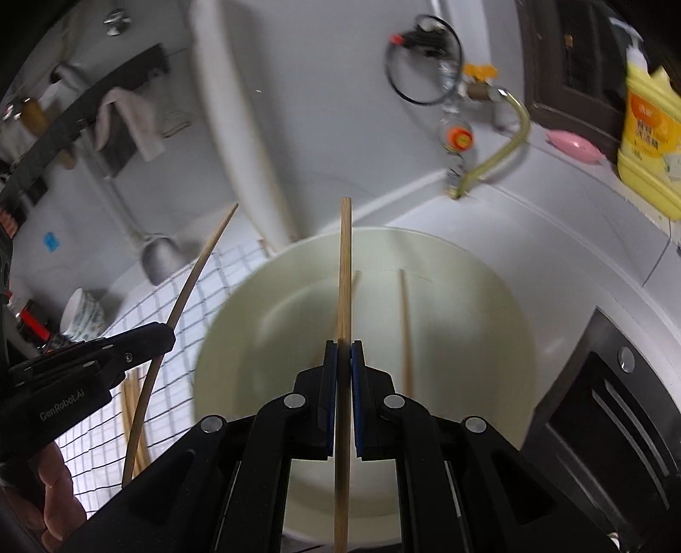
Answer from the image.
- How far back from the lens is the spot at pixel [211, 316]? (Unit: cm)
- It's roughly 34.8 cm from the lens.
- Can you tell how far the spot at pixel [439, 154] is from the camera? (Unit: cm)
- 38.4 cm from the camera.
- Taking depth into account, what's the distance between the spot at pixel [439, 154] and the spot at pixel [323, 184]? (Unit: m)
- Looks like 0.224 m.
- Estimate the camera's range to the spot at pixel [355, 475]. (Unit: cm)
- It's 17.4 cm away.
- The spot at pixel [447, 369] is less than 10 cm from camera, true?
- No
